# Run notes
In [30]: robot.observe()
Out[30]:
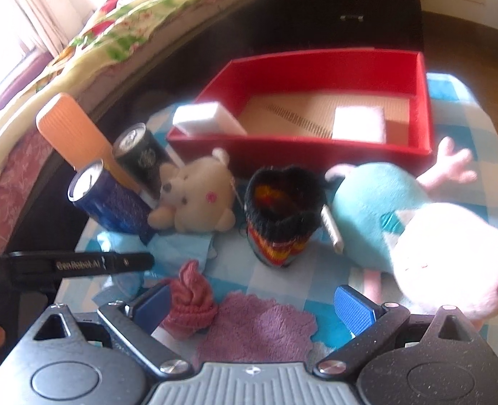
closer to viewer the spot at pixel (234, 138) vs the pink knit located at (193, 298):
The pink knit located at (193, 298).
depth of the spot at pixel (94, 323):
7.3cm.
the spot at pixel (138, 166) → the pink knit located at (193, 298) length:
16.9cm.
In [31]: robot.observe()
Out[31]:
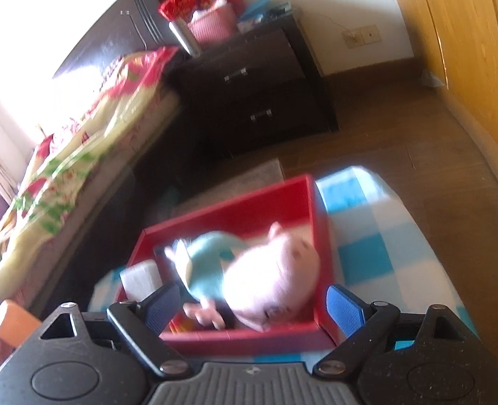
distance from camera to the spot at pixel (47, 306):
46.7cm.
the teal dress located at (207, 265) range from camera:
24.4cm.
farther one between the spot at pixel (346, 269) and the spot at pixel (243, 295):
The spot at pixel (346, 269).
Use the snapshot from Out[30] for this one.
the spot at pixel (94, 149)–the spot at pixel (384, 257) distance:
33.0cm.
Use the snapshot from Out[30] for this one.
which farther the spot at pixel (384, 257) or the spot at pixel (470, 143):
The spot at pixel (470, 143).
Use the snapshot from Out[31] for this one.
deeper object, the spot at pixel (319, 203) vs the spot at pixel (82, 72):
The spot at pixel (82, 72).
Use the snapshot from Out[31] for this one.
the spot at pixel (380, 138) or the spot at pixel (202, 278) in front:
The spot at pixel (202, 278).
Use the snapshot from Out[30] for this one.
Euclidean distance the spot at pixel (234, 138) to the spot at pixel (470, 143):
26.5cm.
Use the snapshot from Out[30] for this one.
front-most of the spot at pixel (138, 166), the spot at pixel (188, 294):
The spot at pixel (188, 294).
